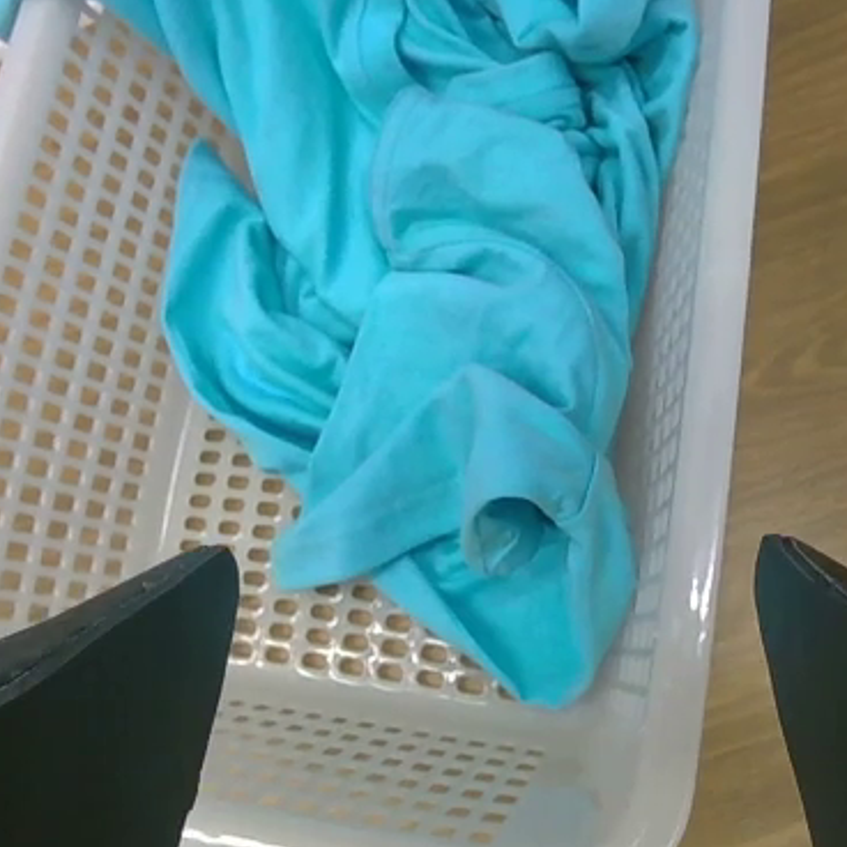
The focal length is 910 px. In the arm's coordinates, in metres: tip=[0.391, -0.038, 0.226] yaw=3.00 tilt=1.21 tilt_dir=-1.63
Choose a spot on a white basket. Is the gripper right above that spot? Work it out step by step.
White basket: pixel (374, 776)
Spot straight below the gripper: (609, 658)
Error right in the image: about -0.072 m
Error up in the image: about -0.035 m
Image right, in the arm's axes = (cos(yaw), sin(yaw)) = (cos(3.00), sin(3.00)) = (-0.990, 0.141)
Image up, in the arm's axes = (-sin(yaw), cos(yaw)) = (-0.141, -0.990)
Move = error right * image right + error up * image up = -0.072 * (-0.990, 0.141) + (-0.035) * (-0.141, -0.990) = (0.076, 0.024) m
Goal = tip + move = (0.391, -0.038) + (0.076, 0.024) = (0.467, -0.014) m
Length of the move = sqrt(0.076^2 + 0.024^2) = 0.080 m
Lined up (within 0.02 m)? 0.080 >= 0.02, so no
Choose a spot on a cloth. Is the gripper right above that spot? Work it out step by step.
Cloth: pixel (406, 316)
Spot straight below the gripper: (609, 658)
Error right in the image: about -0.069 m
Error up in the image: about 0.125 m
Image right, in the arm's axes = (cos(yaw), sin(yaw)) = (cos(3.00), sin(3.00)) = (-0.990, 0.141)
Image up, in the arm's axes = (-sin(yaw), cos(yaw)) = (-0.141, -0.990)
Move = error right * image right + error up * image up = -0.069 * (-0.990, 0.141) + 0.125 * (-0.141, -0.990) = (0.051, -0.133) m
Goal = tip + move = (0.391, -0.038) + (0.051, -0.133) = (0.442, -0.171) m
Length of the move = sqrt(0.051^2 + (-0.133)^2) = 0.142 m
Lined up (within 0.02 m)? 0.142 >= 0.02, so no
